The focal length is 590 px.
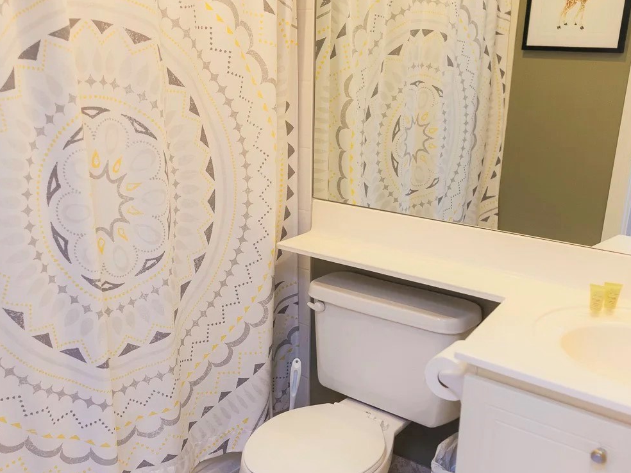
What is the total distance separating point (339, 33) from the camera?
1.82 meters

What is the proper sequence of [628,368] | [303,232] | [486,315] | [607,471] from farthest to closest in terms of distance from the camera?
1. [303,232]
2. [486,315]
3. [628,368]
4. [607,471]

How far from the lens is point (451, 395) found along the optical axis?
131cm

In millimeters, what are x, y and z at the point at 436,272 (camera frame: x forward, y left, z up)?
(1601, -327, -99)

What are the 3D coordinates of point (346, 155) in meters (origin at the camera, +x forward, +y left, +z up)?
(1.89, -0.10, 0.26)

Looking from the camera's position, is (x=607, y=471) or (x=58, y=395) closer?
(x=607, y=471)

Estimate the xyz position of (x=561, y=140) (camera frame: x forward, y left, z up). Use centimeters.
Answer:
(152, -63, 24)

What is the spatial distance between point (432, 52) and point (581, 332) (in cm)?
91

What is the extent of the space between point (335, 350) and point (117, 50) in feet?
3.37

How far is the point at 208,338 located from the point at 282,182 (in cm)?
55

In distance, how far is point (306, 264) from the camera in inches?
78.8

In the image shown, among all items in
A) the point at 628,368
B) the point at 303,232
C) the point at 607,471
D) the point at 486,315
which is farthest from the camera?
the point at 303,232

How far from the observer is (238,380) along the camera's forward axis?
190 cm

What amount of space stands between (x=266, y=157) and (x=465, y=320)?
29.7 inches

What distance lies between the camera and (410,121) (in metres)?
1.81

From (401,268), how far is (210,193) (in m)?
0.59

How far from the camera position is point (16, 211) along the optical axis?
1.29m

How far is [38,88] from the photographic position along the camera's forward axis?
128 cm

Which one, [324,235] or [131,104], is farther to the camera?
[324,235]

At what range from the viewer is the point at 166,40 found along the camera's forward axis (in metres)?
1.52

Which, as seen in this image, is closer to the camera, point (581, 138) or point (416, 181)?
point (581, 138)

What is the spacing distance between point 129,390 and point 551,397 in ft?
3.48

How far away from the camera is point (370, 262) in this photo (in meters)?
1.68
